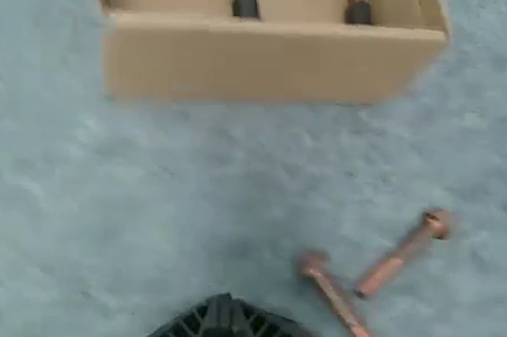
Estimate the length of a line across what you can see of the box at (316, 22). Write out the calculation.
True size ~ 19.0 cm
Edge pixels: (106, 22), (446, 22)
Apparent size = 446 - 106 = 340 px
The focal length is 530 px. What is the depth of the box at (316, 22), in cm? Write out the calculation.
Depth = focal length * true size / apparent size = 530 * 19.0 / 340 = 29.6 cm
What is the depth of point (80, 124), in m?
0.297
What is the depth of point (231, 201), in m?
0.303
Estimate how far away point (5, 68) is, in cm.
29.8
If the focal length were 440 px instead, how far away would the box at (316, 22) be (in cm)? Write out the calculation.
Depth = focal length * true size / apparent size = 440 * 19.0 / 340 = 24.6 cm
